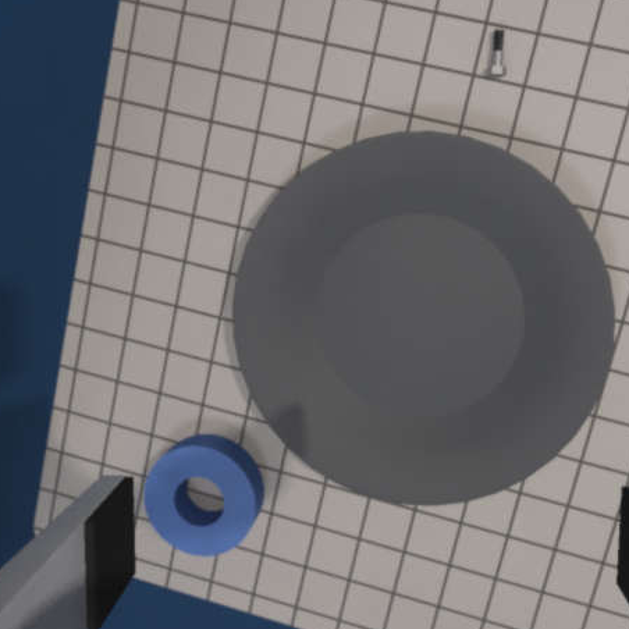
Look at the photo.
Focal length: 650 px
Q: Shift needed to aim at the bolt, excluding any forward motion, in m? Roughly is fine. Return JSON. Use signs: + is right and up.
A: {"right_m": 0.06, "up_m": 0.15}
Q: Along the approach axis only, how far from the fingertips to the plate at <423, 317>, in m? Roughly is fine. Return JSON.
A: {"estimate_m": 0.24}
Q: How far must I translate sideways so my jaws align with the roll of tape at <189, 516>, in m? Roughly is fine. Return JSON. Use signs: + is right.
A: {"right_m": -0.12}
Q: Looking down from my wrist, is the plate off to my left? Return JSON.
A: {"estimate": false}
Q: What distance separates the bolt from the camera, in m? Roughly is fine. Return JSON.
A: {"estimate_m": 0.35}
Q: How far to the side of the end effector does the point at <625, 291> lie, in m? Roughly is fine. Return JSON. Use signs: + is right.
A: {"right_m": 0.14}
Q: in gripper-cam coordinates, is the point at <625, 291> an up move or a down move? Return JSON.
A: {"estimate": "up"}
